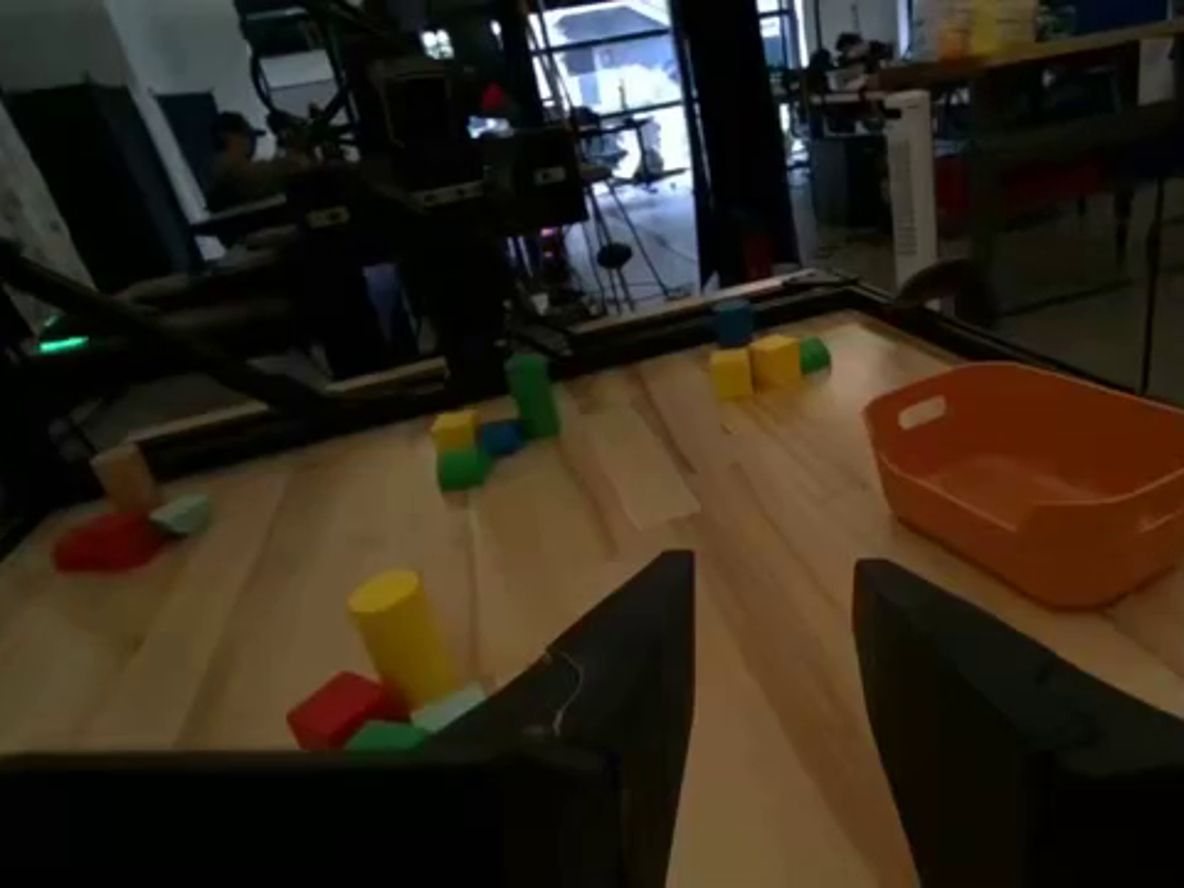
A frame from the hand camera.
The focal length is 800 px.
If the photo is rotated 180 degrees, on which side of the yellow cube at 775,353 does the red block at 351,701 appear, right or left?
Right
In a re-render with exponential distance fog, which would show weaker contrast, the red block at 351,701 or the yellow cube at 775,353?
The yellow cube
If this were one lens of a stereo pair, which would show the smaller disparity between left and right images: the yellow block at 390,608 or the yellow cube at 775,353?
The yellow cube
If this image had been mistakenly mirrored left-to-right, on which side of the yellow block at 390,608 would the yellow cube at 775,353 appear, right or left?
Left
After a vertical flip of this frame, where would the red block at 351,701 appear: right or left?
Left
